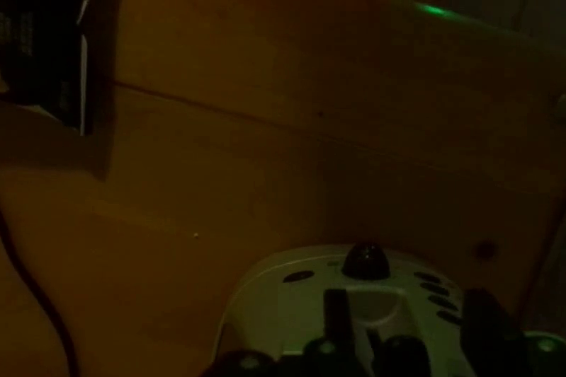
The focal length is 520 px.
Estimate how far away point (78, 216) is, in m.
0.326
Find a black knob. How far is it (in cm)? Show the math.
Location: (365, 261)
Edges: (344, 261), (388, 261)
Size in pixels = 388 − 344 = 44 px
True size ≈ 2.4 cm
Distance from the camera = focal length × true size ÷ size in pixels = 520 × 2.4 ÷ 44 = 28.4 cm
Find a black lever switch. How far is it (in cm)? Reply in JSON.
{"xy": [403, 370], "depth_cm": 20.3}
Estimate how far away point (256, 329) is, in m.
0.251
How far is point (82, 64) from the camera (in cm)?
27.1
